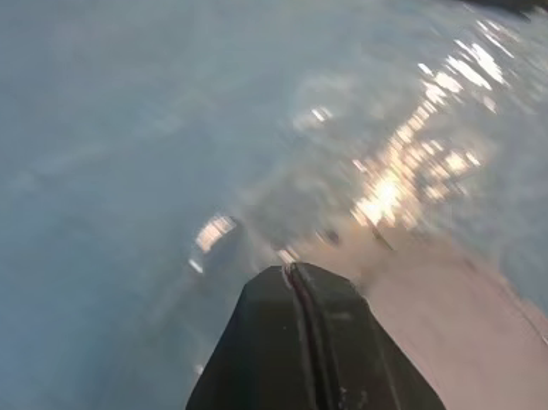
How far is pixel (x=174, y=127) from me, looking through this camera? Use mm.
Pixel (x=174, y=127) sits 268 millimetres from the camera.
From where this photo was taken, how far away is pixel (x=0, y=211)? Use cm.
Pixel (x=0, y=211) sits 18.4 centimetres from the camera.
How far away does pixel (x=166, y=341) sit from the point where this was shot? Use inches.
The range from the camera to pixel (x=166, y=341) is 6.6 inches.
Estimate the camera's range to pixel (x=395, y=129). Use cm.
The camera sees pixel (x=395, y=129) at a depth of 34.7 centimetres.
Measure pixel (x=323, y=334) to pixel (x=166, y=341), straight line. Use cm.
The distance of pixel (x=323, y=334) from pixel (x=166, y=341) is about 10.6 centimetres.
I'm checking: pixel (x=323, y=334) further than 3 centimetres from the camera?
yes
